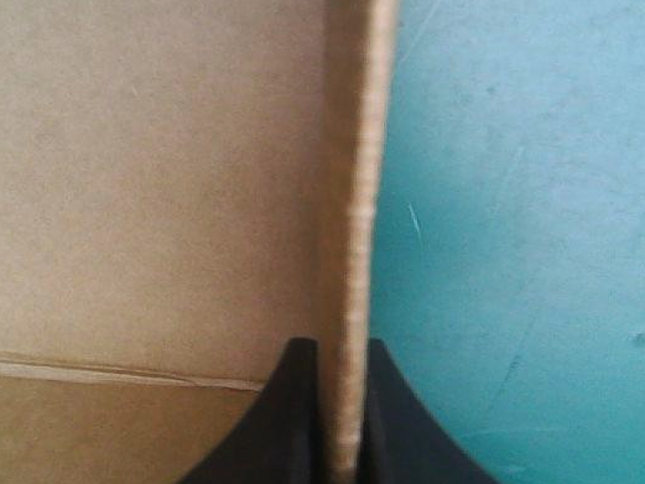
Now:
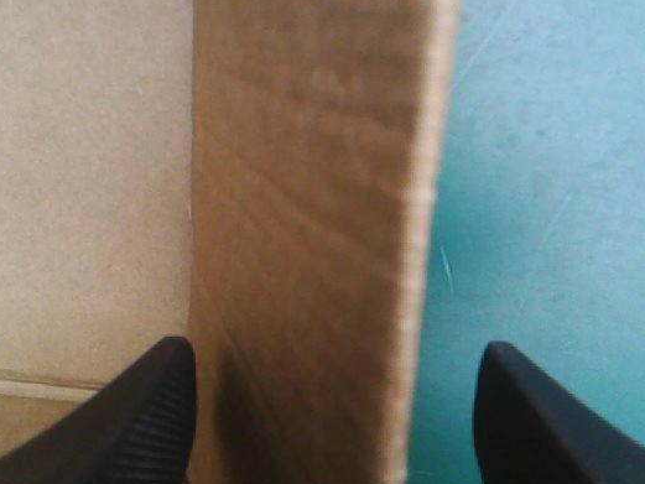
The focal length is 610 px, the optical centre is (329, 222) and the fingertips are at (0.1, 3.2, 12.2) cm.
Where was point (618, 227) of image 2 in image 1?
[568, 172]
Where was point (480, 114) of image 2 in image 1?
[435, 76]
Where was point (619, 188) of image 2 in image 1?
[567, 136]
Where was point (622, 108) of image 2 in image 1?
[563, 60]
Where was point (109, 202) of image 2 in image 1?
[108, 195]
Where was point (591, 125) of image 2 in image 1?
[536, 79]
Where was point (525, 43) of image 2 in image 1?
[470, 8]
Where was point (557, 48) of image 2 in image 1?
[499, 10]
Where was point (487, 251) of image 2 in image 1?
[450, 204]
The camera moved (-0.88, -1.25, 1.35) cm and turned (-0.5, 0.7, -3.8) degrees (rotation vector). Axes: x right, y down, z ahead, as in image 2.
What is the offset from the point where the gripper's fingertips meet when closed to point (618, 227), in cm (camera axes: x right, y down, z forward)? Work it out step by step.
Same point in image 1: (568, 172)
Lens distortion: small
With the camera's turn undone = (568, 172) rotated by (0.5, -0.7, 3.8) degrees = (563, 183)
Disparity in x = 563 - 618 = -55 px
Pixels from centre = 563 - 329 = 234 px
Depth = (focal length * move right - pixels from centre * move ahead) / disparity = (610 * (-0.88) - 234 * 1.35) / (-55) = (-536.8 - 315.9) / (-55) = -852.7 / (-55) = 15.5 cm
Right of the camera = (x - centre x) * depth / focal length = (618 - 329) * 15.5 / 610 = 7.3 cm
Down from the camera = (y - centre y) * depth / focal length = (227 - 222) * 15.5 / 610 = 0.1 cm
From the fingertips = (right, down, depth) - fingertips = (7.3, 0.1, 15.5) - (0.1, 3.2, 12.2) = (7.2, -3.1, 3.3) cm
Would closing now pinch that exact spot? no
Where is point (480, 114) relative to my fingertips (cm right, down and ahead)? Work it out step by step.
Same point in image 1: (435, 76)
Lens distortion: small
With the camera's turn undone = (435, 76) rotated by (0.5, -0.7, 3.8) degrees = (437, 78)
Disparity in x = 437 - 480 = -43 px
Pixels from centre = 437 - 329 = 108 px
Depth = (focal length * move right - pixels from centre * move ahead) / disparity = (610 * (-0.88) - 108 * 1.35) / (-43) = (-536.8 - 145.8) / (-43) = -682.6 / (-43) = 15.9 cm
Right of the camera = (x - centre x) * depth / focal length = (480 - 329) * 15.9 / 610 = 3.9 cm
Down from the camera = (y - centre y) * depth / focal length = (114 - 222) * 15.9 / 610 = -2.8 cm
From the fingertips = (right, down, depth) - fingertips = (3.9, -2.8, 15.9) - (0.1, 3.2, 12.2) = (3.8, -6.0, 3.7) cm
Would closing now pinch that exact spot? no
